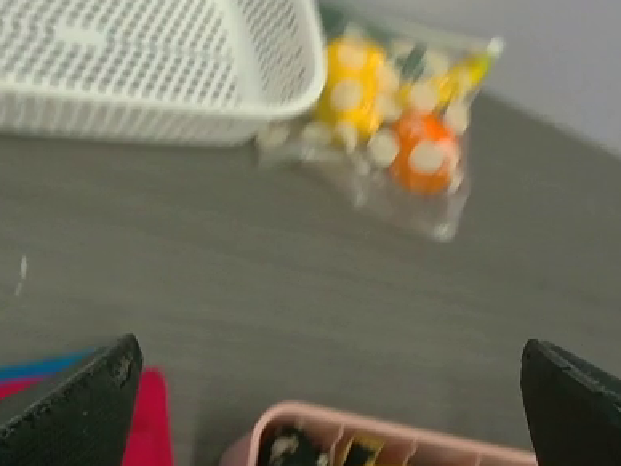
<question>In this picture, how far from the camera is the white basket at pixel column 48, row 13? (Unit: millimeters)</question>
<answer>533 mm.</answer>
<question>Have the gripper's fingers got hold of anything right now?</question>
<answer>No, the fingers are apart and nothing is held between them.</answer>
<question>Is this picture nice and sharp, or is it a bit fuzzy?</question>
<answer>It's fuzzy, with most of the scene looking blurred.</answer>
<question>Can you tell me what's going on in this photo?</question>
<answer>A robot gripper's dark fingers frame a greyish tabletop with a white perforated basket, a clear bag with yellow and orange spotted things in it, a pink container and something red and blue near the corner.</answer>
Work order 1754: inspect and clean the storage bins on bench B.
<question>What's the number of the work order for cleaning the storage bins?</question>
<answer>The work order number is 1754.</answer>
